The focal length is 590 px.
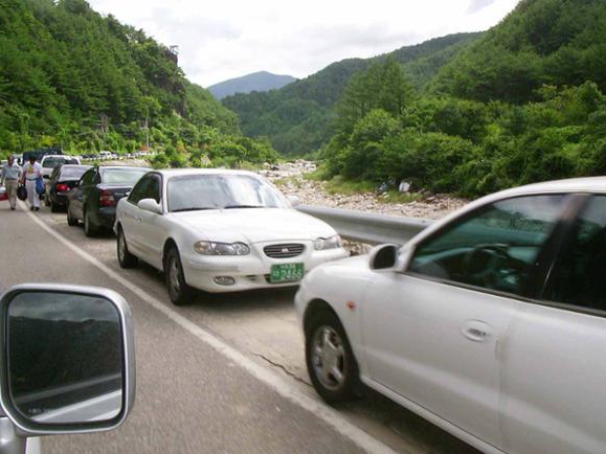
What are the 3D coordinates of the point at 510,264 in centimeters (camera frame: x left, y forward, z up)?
(-98, 280, -18)

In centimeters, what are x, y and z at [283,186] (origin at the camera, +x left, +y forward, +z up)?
(153, 4489, 308)

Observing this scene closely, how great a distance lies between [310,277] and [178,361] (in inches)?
56.4

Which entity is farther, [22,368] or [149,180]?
[149,180]

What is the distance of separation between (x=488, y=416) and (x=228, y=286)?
385cm

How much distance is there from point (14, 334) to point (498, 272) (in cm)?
215

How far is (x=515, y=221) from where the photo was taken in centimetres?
285

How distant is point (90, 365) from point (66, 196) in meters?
17.5

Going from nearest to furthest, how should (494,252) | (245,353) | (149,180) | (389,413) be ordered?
(494,252) → (389,413) → (245,353) → (149,180)

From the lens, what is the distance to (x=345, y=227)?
8.26m

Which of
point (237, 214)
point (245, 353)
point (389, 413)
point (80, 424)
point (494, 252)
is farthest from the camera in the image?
point (237, 214)

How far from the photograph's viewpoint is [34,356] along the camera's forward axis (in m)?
1.47

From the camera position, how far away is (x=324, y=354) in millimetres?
3968

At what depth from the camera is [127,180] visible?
503 inches

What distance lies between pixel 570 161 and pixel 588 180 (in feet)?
73.9

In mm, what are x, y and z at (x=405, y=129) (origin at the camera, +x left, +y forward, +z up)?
(-8279, 47602, 7906)

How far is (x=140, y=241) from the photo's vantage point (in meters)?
7.94

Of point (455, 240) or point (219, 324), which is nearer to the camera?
point (455, 240)

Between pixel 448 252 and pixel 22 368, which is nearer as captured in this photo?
pixel 22 368

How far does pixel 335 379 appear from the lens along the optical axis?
3.89 metres

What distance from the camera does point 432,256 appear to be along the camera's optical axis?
322cm

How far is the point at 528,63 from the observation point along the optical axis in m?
75.4

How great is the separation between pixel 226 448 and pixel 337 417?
0.75 meters
